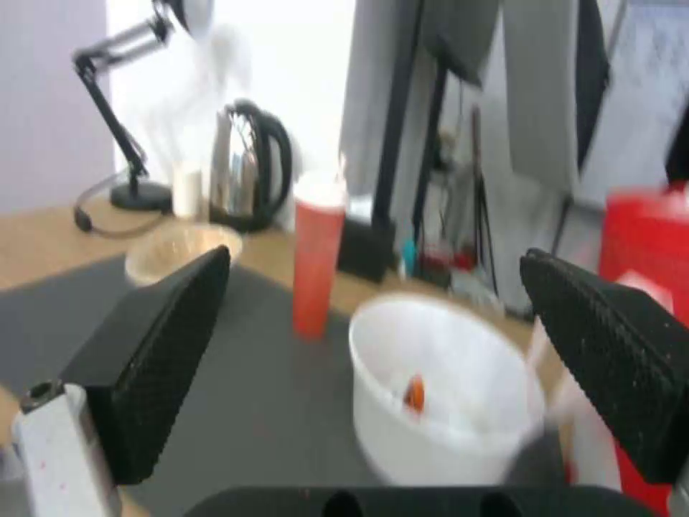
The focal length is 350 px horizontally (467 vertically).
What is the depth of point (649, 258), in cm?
22.4
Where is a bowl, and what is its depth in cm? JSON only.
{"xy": [484, 401], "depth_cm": 46.1}
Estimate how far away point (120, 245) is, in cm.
71.1
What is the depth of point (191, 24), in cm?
75.9
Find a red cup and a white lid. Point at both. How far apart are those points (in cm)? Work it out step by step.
Red cup: at (319, 223), depth: about 50.6 cm
White lid: at (321, 189), depth: about 51.2 cm
Difference across the image: about 3.9 cm
Depth difference = 51.2 - 50.6 = 0.6 cm
Distance = sqrt(difference across the image^2 + depth difference^2) = sqrt(3.9^2 + 0.6^2) = 3.9 cm
